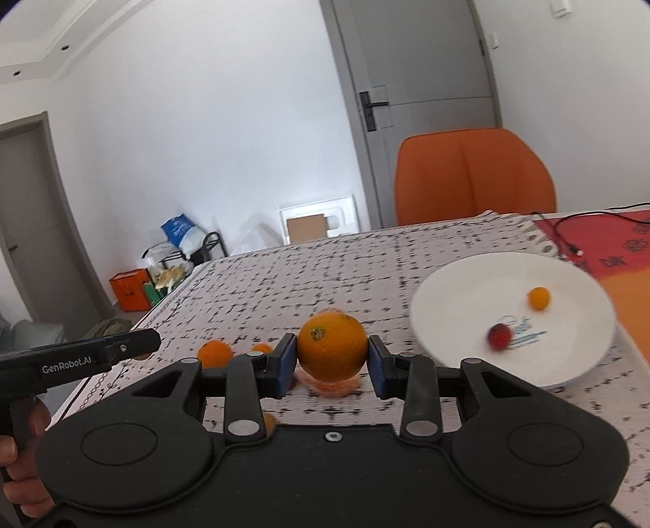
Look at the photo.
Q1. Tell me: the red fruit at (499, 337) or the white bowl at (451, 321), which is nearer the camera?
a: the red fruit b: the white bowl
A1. a

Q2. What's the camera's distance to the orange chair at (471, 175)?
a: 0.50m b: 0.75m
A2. b

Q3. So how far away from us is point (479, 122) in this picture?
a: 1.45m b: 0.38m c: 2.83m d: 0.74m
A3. a

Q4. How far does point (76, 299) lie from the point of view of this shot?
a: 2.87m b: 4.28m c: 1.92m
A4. c

